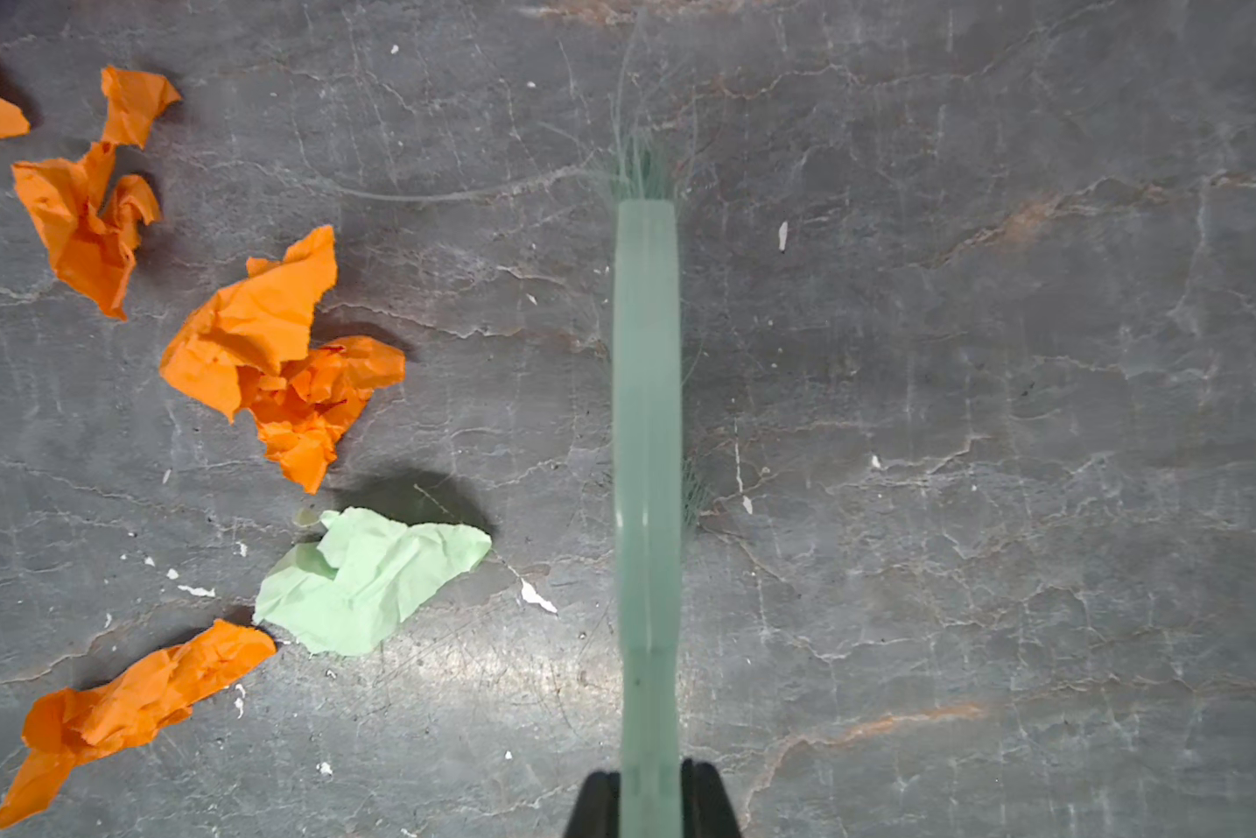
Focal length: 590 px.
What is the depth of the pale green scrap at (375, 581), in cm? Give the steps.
Actual size ≈ 4.5 cm
Edge pixels: (321, 516), (406, 618)
Size in the image = √((406 - 321)² + (618 - 516)²) = 133 px
Depth = focal length · actual size / size in the image = 590 · 4.5 / 133 = 20.0 cm
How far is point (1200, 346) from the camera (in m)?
0.21
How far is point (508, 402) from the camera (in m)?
0.21
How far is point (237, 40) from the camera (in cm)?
19.6
